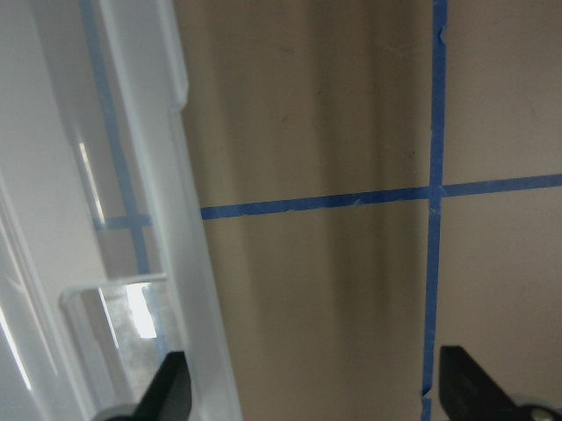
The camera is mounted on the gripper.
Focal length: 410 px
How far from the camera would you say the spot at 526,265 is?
0.345 metres

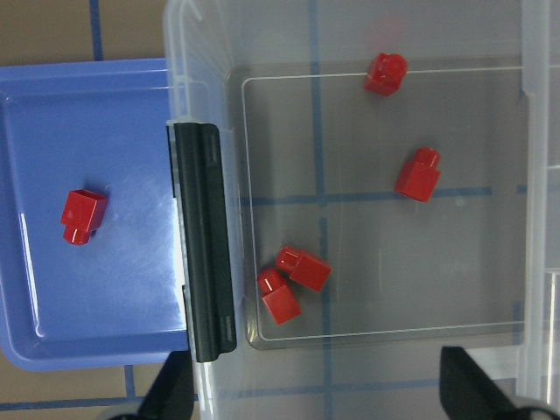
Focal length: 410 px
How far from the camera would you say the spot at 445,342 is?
0.491 metres

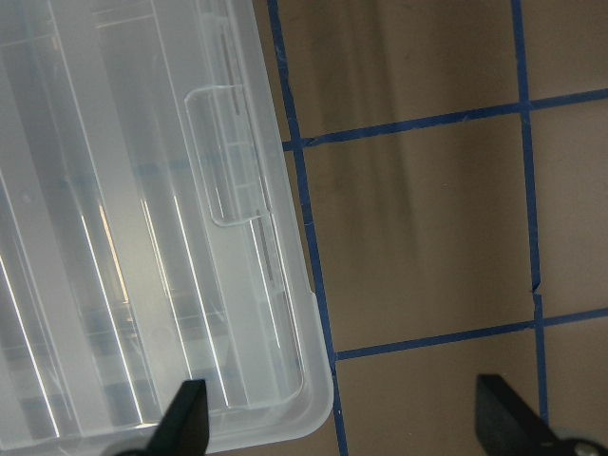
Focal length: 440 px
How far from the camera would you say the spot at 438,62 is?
0.444 metres

